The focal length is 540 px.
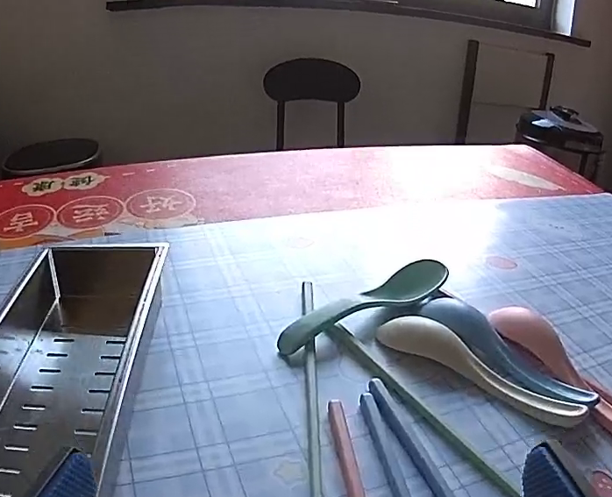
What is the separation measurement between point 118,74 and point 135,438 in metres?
1.166

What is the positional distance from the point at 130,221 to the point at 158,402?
0.845ft

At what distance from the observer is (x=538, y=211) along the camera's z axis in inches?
22.79

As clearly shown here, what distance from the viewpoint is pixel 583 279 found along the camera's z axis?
442mm

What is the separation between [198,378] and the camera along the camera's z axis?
30.4 cm

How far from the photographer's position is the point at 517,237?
1.665 ft

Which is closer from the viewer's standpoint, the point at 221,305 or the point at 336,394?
the point at 336,394

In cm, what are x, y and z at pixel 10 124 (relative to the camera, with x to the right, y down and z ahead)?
(-72.7, -31.9, 117.1)

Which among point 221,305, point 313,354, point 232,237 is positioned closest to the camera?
point 313,354

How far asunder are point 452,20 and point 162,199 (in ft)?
4.157

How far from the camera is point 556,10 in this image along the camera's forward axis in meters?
1.678

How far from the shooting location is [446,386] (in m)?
0.308

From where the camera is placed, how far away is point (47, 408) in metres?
0.269

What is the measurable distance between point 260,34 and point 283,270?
1.060 m

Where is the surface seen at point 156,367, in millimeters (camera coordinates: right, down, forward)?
(-90, 70, 309)

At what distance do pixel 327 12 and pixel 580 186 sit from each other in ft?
2.991

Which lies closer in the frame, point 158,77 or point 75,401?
point 75,401

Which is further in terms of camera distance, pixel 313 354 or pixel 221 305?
pixel 221 305

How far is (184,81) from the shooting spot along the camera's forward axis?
4.251 feet

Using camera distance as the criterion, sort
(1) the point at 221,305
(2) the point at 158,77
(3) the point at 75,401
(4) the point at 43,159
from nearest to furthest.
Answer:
(3) the point at 75,401 < (1) the point at 221,305 < (4) the point at 43,159 < (2) the point at 158,77

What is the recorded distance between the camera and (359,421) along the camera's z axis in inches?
11.05

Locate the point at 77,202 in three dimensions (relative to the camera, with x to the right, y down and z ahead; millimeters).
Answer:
(-240, -51, 533)

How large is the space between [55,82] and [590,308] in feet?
4.047
